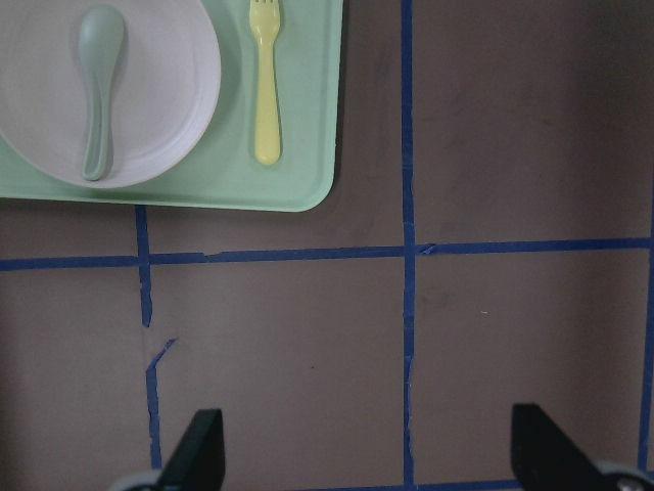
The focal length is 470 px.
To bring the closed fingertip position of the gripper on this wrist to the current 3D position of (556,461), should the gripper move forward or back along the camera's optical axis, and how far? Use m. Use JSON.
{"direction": "back", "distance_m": 0.043}

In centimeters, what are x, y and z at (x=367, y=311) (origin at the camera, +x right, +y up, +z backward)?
(3.6, -6.0, -44.4)

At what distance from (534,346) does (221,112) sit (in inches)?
14.37

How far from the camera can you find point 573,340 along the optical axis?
457mm

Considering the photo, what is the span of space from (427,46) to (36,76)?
340mm

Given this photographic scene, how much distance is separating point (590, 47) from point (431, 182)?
0.186m

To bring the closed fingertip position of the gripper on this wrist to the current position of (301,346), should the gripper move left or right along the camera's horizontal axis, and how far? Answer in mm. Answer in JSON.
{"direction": "left", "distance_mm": 37}

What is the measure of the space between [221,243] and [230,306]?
5.8 centimetres

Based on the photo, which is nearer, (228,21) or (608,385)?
(228,21)

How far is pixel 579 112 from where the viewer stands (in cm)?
43.2

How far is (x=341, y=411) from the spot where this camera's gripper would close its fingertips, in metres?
0.311

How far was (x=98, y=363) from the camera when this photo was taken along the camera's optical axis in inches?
17.26

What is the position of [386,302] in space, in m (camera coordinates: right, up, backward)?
(0.055, -0.052, -0.444)

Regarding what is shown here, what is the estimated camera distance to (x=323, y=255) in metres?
0.436

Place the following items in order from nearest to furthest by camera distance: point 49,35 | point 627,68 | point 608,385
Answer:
point 49,35 → point 627,68 → point 608,385

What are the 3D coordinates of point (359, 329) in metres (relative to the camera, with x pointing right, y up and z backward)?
(0.029, -0.078, -0.446)

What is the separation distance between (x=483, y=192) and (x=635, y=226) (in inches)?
5.91

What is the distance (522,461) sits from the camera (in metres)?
0.138

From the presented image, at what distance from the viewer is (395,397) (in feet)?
1.495

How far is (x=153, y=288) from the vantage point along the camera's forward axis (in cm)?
43.3

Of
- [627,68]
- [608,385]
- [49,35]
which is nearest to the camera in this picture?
[49,35]

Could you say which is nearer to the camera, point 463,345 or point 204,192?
point 204,192

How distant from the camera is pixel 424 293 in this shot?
0.445 m

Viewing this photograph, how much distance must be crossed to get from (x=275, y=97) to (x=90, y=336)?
27.4 centimetres

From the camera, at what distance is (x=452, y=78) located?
42.3cm

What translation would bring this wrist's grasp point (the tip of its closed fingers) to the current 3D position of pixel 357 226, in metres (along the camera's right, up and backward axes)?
(0.014, 0.077, -0.274)
